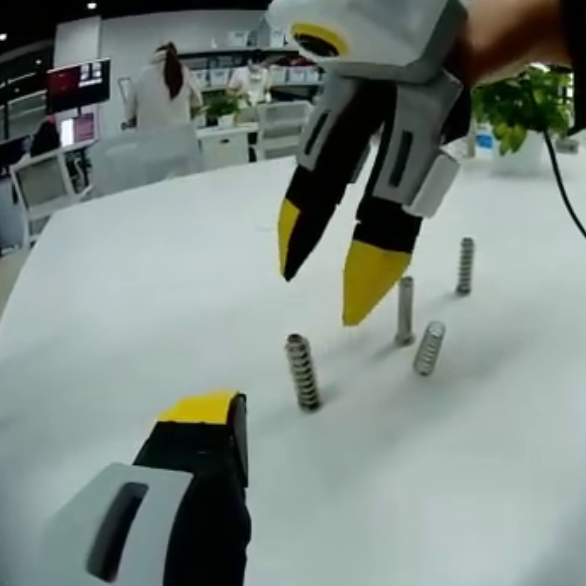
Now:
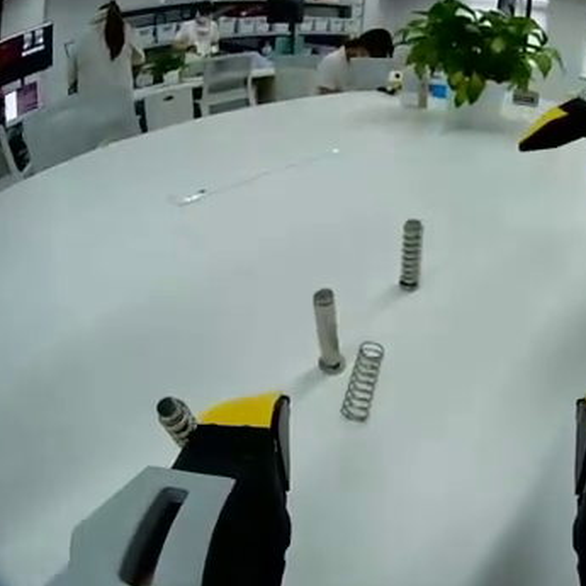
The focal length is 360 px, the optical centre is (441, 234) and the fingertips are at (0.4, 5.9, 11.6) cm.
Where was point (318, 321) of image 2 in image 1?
[401, 301]
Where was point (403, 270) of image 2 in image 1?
[459, 279]
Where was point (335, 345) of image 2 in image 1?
[408, 324]
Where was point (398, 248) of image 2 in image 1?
[455, 261]
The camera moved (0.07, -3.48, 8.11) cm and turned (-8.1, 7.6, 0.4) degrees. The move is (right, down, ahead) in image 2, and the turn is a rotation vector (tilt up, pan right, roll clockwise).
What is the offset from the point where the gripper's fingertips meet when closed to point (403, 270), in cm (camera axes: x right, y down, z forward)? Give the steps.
Match in image 1: (459, 279)
Lens distortion: small
With the camera's turn undone = (459, 279) rotated by (8.1, -7.6, -0.4) degrees = (411, 228)
Disparity in y = 228 - 270 = -42 px
Pixels from centre = 228 - 234 = -6 px
Depth = (focal length * move down - pixels from centre * move ahead) / disparity = (360 * (-3.48) - (-6) * 8.11) / (-42) = (-1252.8 - (-48.66)) / (-42) = -1204.14 / (-42) = 28.7 cm
Right of the camera = (x - centre x) * depth / focal length = (403 - 441) * 28.7 / 360 = -3.0 cm
Down from the camera = (y - centre y) * depth / focal length = (270 - 234) * 28.7 / 360 = 2.9 cm
From the fingertips = (right, down, depth) - fingertips = (-3.0, 2.9, 28.7) - (0.4, 5.9, 11.6) = (-3.4, -3.0, 17.1) cm
Would the fingertips close on that exact spot? no
